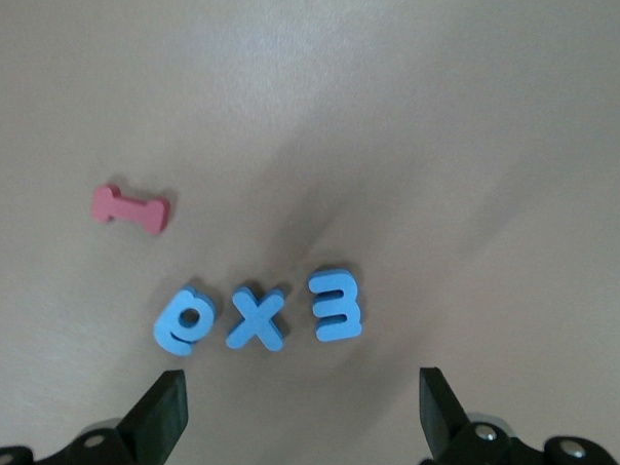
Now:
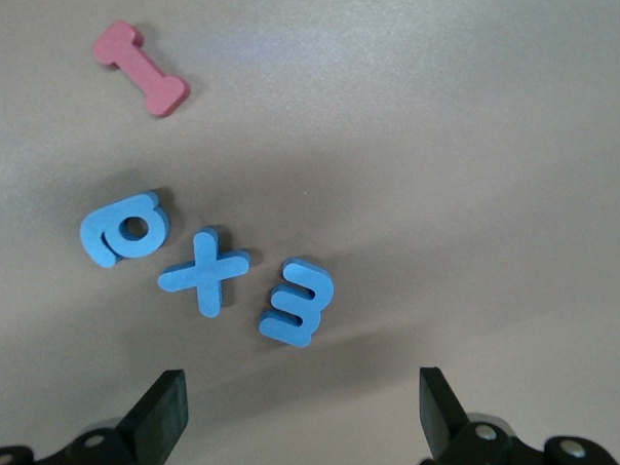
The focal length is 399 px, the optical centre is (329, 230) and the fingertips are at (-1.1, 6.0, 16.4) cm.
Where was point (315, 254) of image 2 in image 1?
[326, 262]
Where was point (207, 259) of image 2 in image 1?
[251, 310]
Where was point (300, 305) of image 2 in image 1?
[336, 305]
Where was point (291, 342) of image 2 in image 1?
[347, 336]
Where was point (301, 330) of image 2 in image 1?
[349, 323]
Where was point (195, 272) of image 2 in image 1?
[248, 324]
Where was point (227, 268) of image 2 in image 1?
[268, 308]
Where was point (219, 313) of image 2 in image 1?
[283, 343]
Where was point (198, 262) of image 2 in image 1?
[246, 315]
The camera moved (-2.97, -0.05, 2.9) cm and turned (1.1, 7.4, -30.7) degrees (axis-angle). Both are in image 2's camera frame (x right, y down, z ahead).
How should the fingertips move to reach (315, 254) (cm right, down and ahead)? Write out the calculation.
Match in image 1: (326, 262)
Lens distortion: small
Without the rotation = (326, 262) rotated by (-1.1, -7.4, 30.7) degrees = (258, 250)
Disparity in x = 258 - 315 = -57 px
Pixels from centre = 258 - 329 = -71 px
Depth = (focal length * move right - pixels from centre * move ahead) / disparity = (399 * (-2.97) - (-71) * 2.9) / (-57) = (-1185.03 - (-205.9)) / (-57) = -979.13 / (-57) = 17.2 cm
Right of the camera = (x - centre x) * depth / focal length = (315 - 329) * 17.2 / 399 = -0.6 cm
Down from the camera = (y - centre y) * depth / focal length = (254 - 230) * 17.2 / 399 = 1.0 cm
Offset = (right, down, depth) - fingertips = (-0.6, 1.0, 17.2) - (-1.1, 6.0, 16.4) = (0.5, -5.0, 0.8) cm
Between the fingers? no
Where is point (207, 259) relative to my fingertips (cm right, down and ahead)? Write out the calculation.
Match in image 1: (251, 310)
Lens distortion: small
Without the rotation = (251, 310) rotated by (-1.1, -7.4, 30.7) degrees = (164, 254)
Disparity in x = 164 - 207 = -43 px
Pixels from centre = 164 - 329 = -165 px
Depth = (focal length * move right - pixels from centre * move ahead) / disparity = (399 * (-2.97) - (-165) * 2.9) / (-43) = (-1185.03 - (-478.5)) / (-43) = -706.53 / (-43) = 16.4 cm
Right of the camera = (x - centre x) * depth / focal length = (207 - 329) * 16.4 / 399 = -5.0 cm
Down from the camera = (y - centre y) * depth / focal length = (259 - 230) * 16.4 / 399 = 1.2 cm
Offset = (right, down, depth) - fingertips = (-5.0, 1.2, 16.4) - (-1.1, 6.0, 16.4) = (-3.9, -4.8, 0.0) cm
Between the fingers? no
